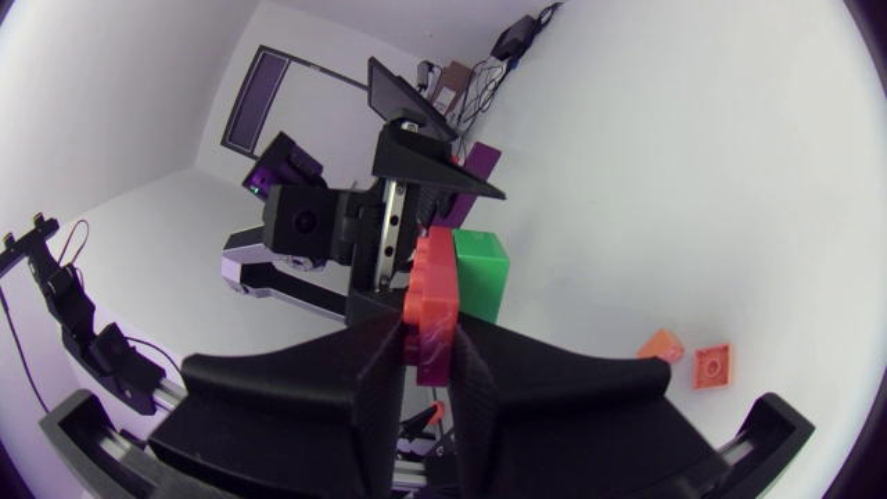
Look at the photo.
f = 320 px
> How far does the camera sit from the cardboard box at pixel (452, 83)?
Approximately 2115 millimetres.
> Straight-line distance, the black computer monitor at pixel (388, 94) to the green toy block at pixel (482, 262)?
Approximately 1048 millimetres.
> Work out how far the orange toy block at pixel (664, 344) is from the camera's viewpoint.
Approximately 184 millimetres.
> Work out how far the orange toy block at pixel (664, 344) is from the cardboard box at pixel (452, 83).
Approximately 2259 millimetres.
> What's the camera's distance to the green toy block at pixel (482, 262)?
Approximately 134 millimetres.
